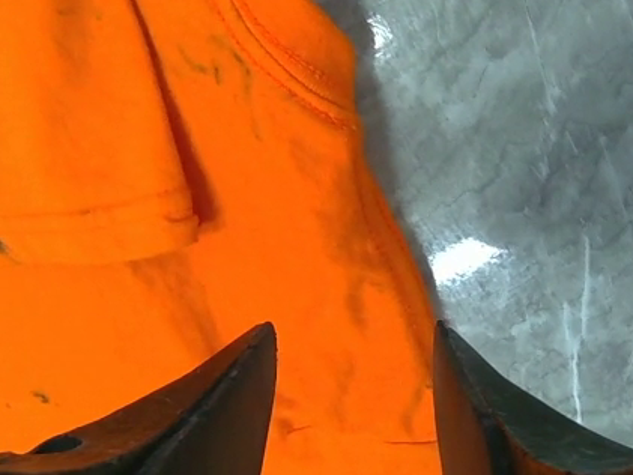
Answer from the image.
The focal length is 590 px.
Looking through the camera, the spot at column 351, row 361 is about 197 millimeters away.
The spot at column 593, row 71 lies at roughly 145 millimeters from the camera.
The depth of the spot at column 391, row 96 is 168 millimeters.
Measured from the camera, the spot at column 448, row 387 is 109 millimeters away.
Of the spot at column 238, row 6 and the spot at column 176, row 248, nearest the camera position is the spot at column 238, row 6.
The depth of the spot at column 611, row 17 is 140 millimeters.
